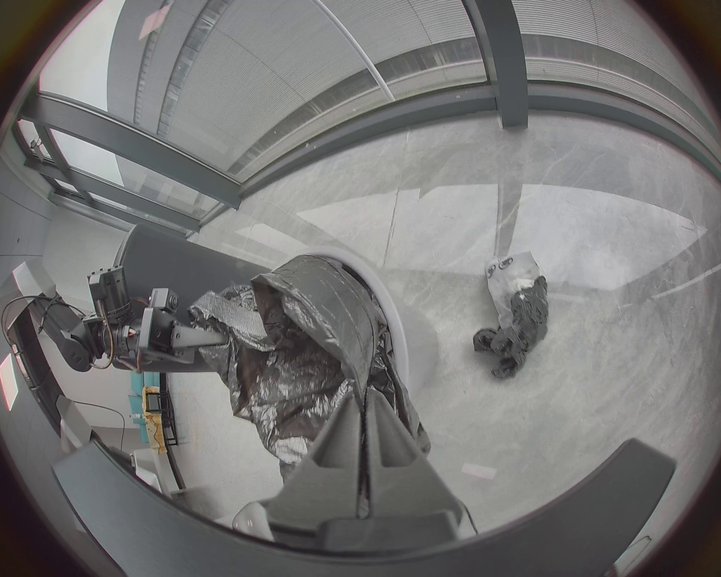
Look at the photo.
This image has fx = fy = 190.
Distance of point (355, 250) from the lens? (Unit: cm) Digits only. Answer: 47.8
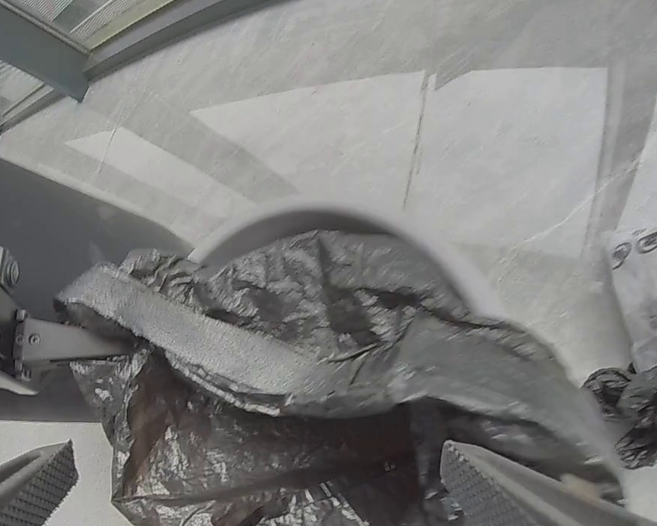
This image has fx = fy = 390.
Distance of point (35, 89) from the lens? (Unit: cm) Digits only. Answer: 141.8
